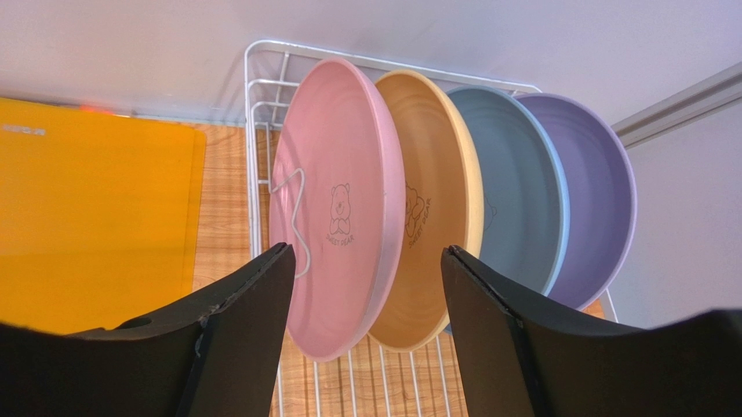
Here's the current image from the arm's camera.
what side of the gripper is the light blue plate located at (524,180) on, horizontally speaking, in this image? Format: JSON

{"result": "right"}

Tell me whether the dish rack located at (279,61) needs to go down or up in the image to reach the yellow plate located at (431,210). Format: JSON

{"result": "down"}

Across the image, toward the pink plate located at (338,142), which way does the light blue plate located at (524,180) need to go? Left or right? Format: JSON

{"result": "left"}

relative to the dish rack located at (279,61), is the yellow plate located at (431,210) left or right in the picture? Format: JSON

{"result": "right"}

For the light blue plate located at (524,180) to reach the dish rack located at (279,61), which vertical direction in the image does it need to move? Format: JSON

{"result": "up"}

Quick check: if the gripper pushes 20 cm straight ahead, do the fingertips go beyond the pink plate located at (338,142)? Format: JSON

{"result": true}

In the image, going from the pink plate located at (338,142) to the dish rack located at (279,61), is the direction up or down? Format: JSON

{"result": "up"}

